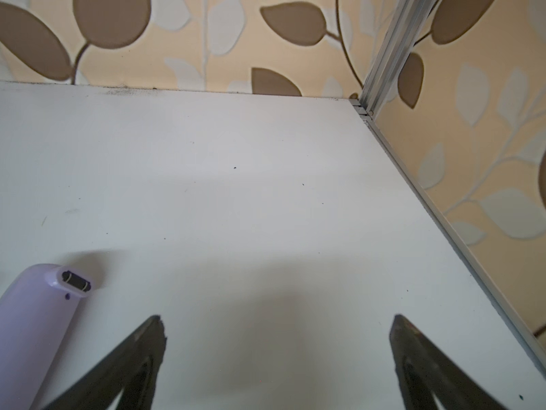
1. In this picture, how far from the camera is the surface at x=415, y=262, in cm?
23
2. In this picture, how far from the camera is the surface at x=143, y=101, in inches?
13
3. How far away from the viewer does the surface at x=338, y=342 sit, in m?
0.18
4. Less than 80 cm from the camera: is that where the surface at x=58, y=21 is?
yes
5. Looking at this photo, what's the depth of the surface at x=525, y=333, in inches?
9
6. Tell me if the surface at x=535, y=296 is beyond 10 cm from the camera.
yes
